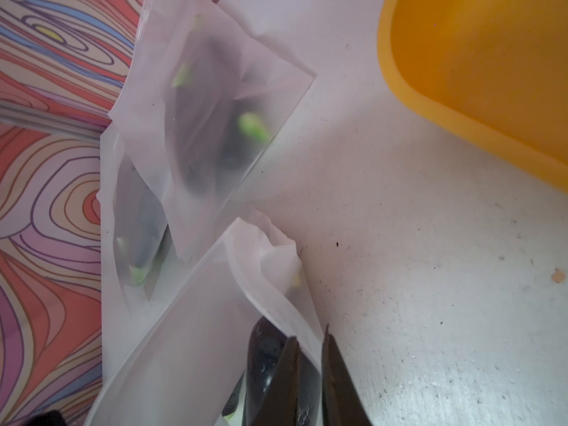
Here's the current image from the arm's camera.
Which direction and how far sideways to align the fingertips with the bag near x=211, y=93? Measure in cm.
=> Left: 11.4 cm
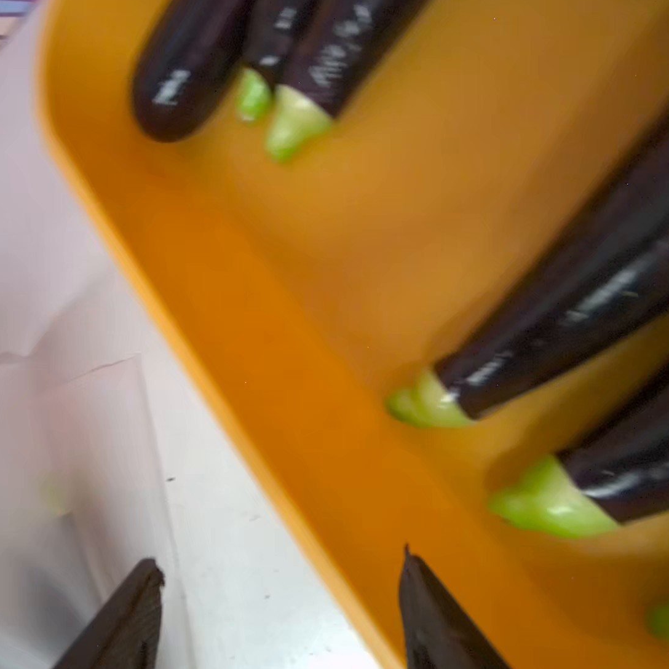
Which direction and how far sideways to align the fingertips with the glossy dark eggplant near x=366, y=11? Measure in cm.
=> Right: 3.0 cm
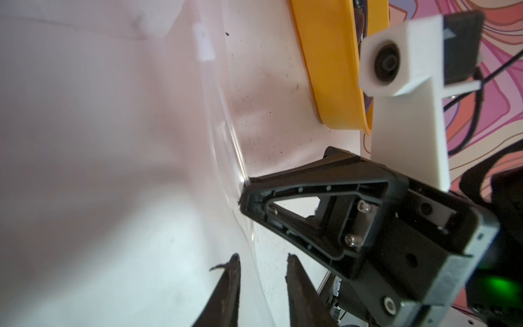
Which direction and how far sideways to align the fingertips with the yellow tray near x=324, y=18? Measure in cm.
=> Right: 6.9 cm
